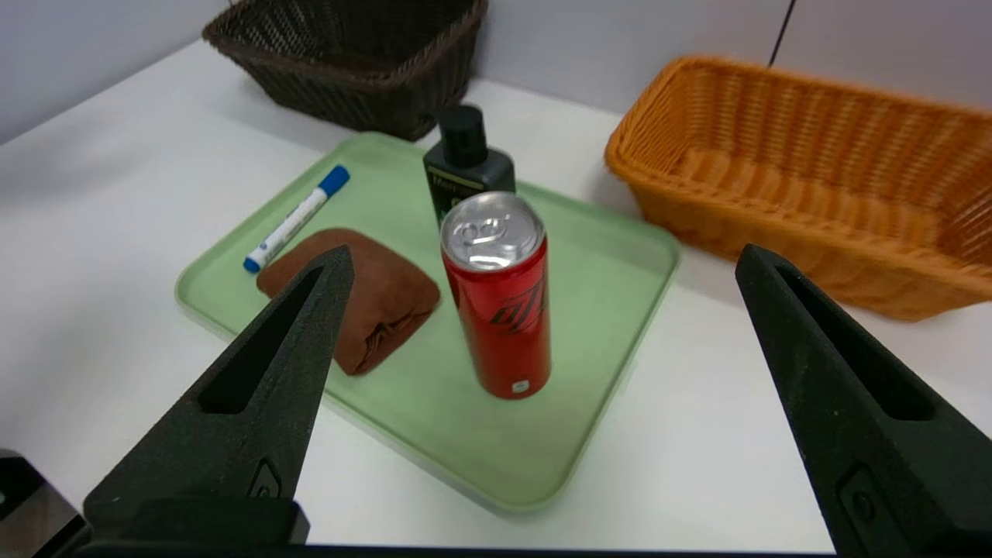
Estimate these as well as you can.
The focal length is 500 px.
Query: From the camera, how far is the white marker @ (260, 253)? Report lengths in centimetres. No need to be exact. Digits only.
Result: 45
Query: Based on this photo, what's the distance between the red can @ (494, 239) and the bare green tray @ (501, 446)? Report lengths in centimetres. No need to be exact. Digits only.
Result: 16
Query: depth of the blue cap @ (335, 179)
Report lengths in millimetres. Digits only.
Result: 509
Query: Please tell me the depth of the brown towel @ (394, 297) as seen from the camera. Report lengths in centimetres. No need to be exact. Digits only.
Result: 37
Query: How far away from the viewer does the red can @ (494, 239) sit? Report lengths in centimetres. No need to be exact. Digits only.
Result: 26
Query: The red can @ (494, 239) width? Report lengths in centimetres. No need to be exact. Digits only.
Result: 5
